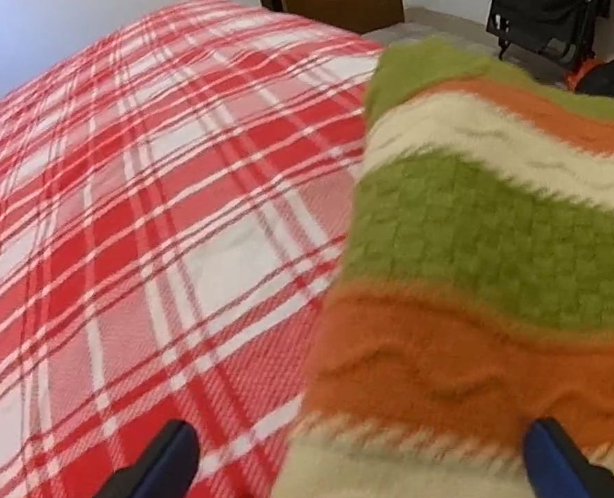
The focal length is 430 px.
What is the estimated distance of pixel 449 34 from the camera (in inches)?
81.26

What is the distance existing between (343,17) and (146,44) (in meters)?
1.875

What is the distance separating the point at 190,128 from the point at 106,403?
0.754 feet

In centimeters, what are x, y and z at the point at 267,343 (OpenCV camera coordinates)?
(-1.6, 3.8, 16.8)

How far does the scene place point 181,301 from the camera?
196 mm

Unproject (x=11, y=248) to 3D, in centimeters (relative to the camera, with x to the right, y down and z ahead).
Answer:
(-24.6, -1.0, 29.1)

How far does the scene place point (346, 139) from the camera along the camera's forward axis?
260 millimetres

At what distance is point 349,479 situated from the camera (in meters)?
0.083

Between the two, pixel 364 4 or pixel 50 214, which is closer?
pixel 50 214

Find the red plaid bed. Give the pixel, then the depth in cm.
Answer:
[93,250], 24.9 cm

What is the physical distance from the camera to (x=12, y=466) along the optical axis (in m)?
0.152

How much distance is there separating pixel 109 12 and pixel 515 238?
2233 millimetres

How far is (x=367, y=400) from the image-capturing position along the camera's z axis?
9.2cm

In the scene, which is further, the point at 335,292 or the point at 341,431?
the point at 335,292

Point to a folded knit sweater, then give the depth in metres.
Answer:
(515, 319), 0.102 metres

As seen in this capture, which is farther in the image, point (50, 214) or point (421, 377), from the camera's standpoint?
point (50, 214)

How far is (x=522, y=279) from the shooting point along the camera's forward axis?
0.109 metres

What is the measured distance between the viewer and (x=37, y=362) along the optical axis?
194 millimetres

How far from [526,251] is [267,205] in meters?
0.145
